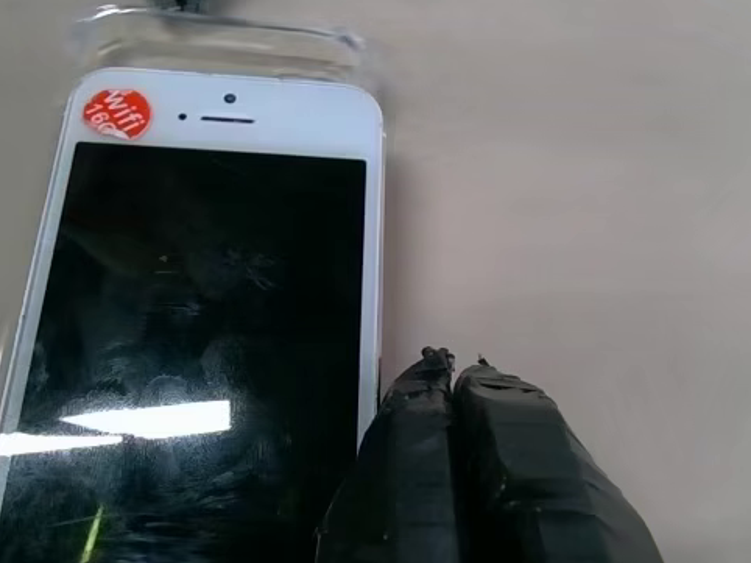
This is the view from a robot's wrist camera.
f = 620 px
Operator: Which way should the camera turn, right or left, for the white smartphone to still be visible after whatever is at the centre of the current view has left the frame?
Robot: left
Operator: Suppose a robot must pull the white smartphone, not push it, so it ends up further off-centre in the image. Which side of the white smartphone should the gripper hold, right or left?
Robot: left
